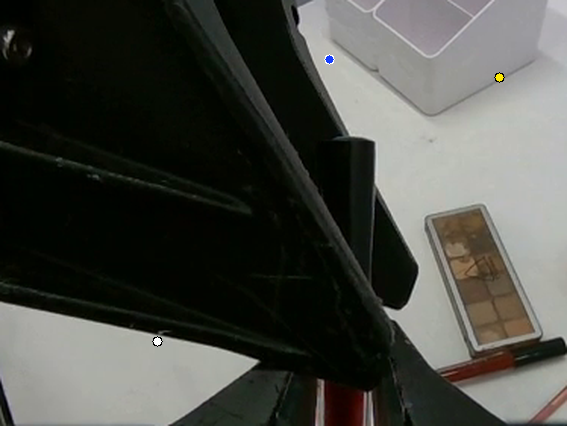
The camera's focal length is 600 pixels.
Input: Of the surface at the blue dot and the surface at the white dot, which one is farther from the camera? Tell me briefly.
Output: Looks like the surface at the blue dot.
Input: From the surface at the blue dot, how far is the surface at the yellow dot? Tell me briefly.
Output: ~7.2 inches
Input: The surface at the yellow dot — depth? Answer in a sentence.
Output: I'd estimate 23.0 inches.
